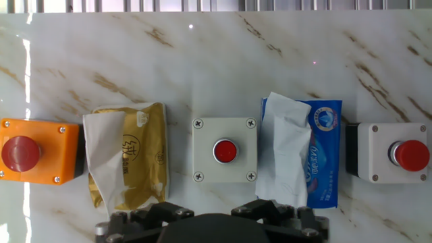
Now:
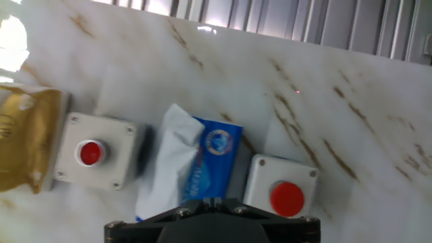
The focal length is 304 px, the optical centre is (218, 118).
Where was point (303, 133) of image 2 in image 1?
[389, 96]
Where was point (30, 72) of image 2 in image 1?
[120, 92]
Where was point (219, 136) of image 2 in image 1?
[325, 113]
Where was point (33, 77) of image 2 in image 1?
[124, 96]
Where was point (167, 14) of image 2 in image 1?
[236, 9]
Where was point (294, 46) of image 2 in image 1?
[361, 15]
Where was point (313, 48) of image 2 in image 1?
[379, 14]
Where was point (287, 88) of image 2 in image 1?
[366, 56]
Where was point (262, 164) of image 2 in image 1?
[375, 130]
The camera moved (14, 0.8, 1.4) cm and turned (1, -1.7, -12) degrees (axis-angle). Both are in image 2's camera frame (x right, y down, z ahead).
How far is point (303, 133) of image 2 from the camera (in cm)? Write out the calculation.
In image 1: (389, 96)
Lens distortion: small
Corrected for the turn = (389, 96) rotated by (-1, 1.7, 12) degrees = (401, 139)
Disparity in x = 401 - 303 = 98 px
Pixels from centre = 401 - 218 = 183 px
Depth = (focal length * move right - pixels from centre * move ahead) / disparity = (304 * 14 - 183 * 1.4) / 98 = (4256 - 256.2) / 98 = 3999.8 / 98 = 40.8 cm
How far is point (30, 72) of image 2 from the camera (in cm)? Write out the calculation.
In image 1: (120, 92)
Lens distortion: small
Corrected for the turn = (120, 92) rotated by (-1, 1.7, 12) degrees = (137, 79)
Disparity in x = 137 - 30 = 107 px
Pixels from centre = 137 - 218 = -81 px
Depth = (focal length * move right - pixels from centre * move ahead) / disparity = (304 * 14 - (-81) * 1.4) / 107 = (4256 - (-113.4)) / 107 = 4369.4 / 107 = 40.8 cm
